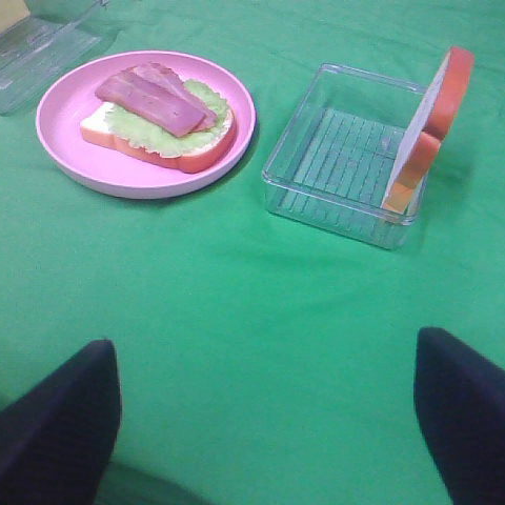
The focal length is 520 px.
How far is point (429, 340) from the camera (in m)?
0.11
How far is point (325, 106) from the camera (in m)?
0.57
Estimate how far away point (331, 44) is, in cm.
66.5
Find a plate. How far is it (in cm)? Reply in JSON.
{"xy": [106, 170], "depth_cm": 48.9}
